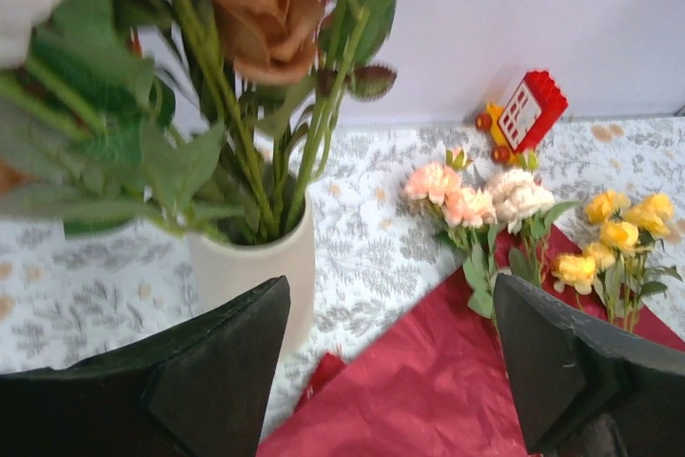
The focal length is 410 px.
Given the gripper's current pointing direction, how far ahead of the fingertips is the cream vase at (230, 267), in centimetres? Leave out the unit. 5.1
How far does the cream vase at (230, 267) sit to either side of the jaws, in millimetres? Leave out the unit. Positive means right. -91
